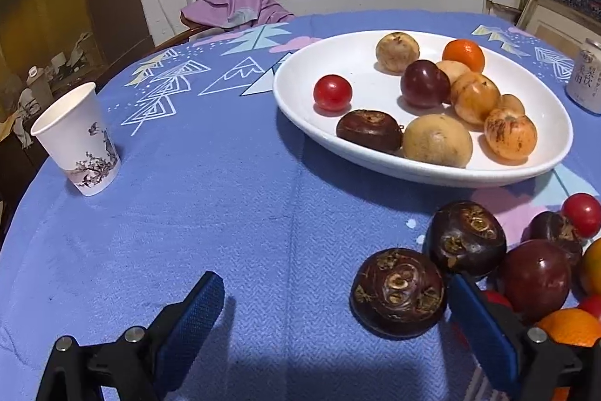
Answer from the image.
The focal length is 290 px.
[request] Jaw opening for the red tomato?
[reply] Probably around 2.9 centimetres.
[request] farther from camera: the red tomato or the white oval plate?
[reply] Farther: the red tomato
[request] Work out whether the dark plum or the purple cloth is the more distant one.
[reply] My answer is the purple cloth.
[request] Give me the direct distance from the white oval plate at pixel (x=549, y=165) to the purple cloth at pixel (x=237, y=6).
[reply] Around 105.3 centimetres, point to point.
